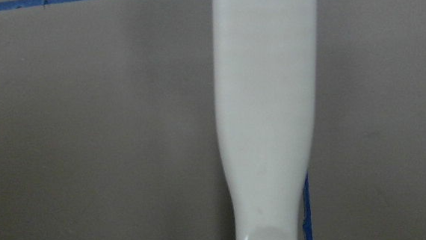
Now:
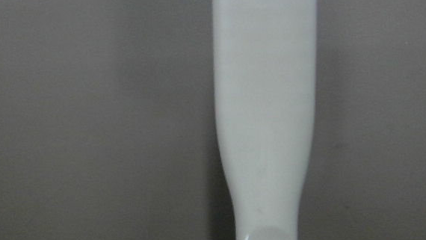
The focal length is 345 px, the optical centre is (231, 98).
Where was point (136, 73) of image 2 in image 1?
[178, 72]
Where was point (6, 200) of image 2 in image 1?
[61, 192]
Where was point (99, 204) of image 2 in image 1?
[146, 194]
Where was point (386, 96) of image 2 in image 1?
[416, 86]
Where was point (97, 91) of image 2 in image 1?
[142, 89]
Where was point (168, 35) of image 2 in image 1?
[207, 36]
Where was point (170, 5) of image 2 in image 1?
[208, 8]
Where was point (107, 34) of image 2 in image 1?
[150, 37]
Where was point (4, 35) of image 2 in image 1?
[57, 41]
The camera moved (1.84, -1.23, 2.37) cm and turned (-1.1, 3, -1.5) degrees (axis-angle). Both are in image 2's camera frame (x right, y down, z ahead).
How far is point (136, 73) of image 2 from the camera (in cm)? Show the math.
Match in image 1: (178, 72)
Lens distortion: small
Without the rotation = (178, 72) rotated by (1.1, -3, 1.5) degrees = (160, 63)
Parallax in x = 160 - 136 = 24 px
Pixels from centre = 160 - 231 = -71 px
Depth = (focal length × move right - pixels from centre × move ahead) / parallax = (345 × 1.84 - (-71) × 2.37) / 24 = (634.8 - (-168.27)) / 24 = 803.07 / 24 = 33.5 cm
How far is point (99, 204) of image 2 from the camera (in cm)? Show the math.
Match in image 1: (146, 194)
Lens distortion: small
Without the rotation = (146, 194) rotated by (1.1, -3, 1.5) degrees = (125, 186)
Parallax in x = 125 - 99 = 26 px
Pixels from centre = 125 - 231 = -106 px
Depth = (focal length × move right - pixels from centre × move ahead) / parallax = (345 × 1.84 - (-106) × 2.37) / 26 = (634.8 - (-251.22)) / 26 = 886.02 / 26 = 34.1 cm
